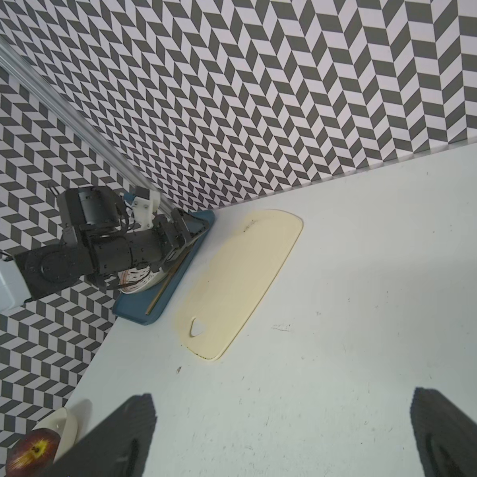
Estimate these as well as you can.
TCP approach distance the cream cutting board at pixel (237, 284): 31.4 cm
the cream cutting board L/R of the fingertips: Left
